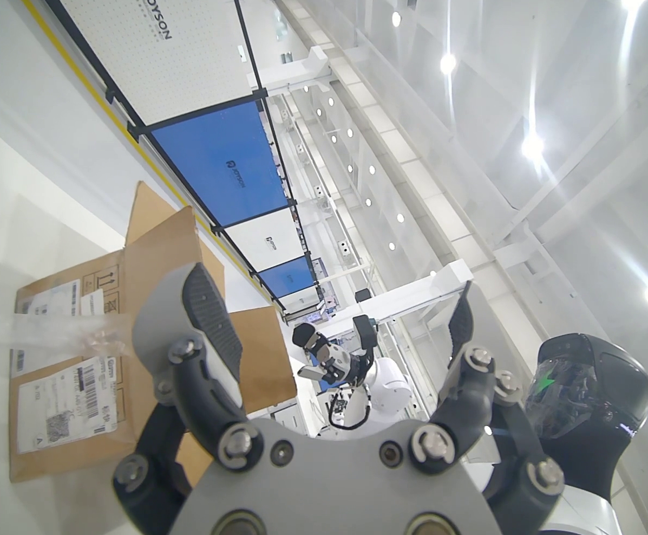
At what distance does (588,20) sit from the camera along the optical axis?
7.489 ft

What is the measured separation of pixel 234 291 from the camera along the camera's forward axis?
3.393 meters

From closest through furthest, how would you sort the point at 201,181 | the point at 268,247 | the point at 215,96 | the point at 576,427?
the point at 576,427 < the point at 215,96 < the point at 201,181 < the point at 268,247

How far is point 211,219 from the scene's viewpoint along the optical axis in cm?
323.8

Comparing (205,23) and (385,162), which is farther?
(385,162)

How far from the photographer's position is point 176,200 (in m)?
2.577

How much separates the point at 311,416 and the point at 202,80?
8.710 feet

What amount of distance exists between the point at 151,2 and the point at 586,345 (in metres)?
2.602

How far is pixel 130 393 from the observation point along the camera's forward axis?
24.4 cm

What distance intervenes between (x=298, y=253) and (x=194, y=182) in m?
1.986

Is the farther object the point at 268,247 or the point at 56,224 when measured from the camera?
the point at 268,247

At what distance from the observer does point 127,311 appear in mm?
285

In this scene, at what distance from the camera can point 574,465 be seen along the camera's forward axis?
343 mm

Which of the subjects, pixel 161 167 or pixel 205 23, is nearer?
pixel 205 23

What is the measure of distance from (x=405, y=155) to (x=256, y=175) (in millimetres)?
4097

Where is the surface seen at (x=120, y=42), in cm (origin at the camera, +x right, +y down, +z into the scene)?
(-135.1, -148.1, 163.2)

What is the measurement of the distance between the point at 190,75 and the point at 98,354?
94.08 inches

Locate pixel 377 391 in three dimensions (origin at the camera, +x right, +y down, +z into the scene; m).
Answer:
(0.112, 0.259, 0.529)

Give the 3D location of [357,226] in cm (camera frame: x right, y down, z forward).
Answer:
(98.2, -119.3, 748.2)

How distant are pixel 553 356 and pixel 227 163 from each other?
2.896m

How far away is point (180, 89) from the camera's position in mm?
1986

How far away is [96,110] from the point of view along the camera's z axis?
1724mm

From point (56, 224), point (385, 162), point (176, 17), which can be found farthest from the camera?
point (385, 162)
